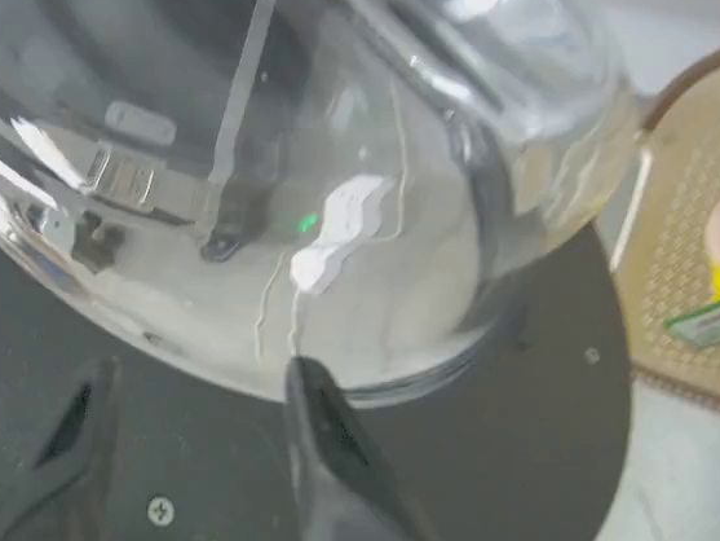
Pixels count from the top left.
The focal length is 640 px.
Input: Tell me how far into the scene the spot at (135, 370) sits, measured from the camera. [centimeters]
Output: 17.8 cm
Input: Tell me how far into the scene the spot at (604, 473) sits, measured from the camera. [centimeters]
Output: 27.8 cm
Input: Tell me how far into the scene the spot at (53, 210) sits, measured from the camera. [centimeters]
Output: 17.9 cm
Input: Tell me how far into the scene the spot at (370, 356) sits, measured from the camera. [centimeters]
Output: 23.4 cm
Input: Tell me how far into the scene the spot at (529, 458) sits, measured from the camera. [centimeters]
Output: 25.6 cm
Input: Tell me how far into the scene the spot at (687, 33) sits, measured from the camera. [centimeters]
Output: 56.6 cm
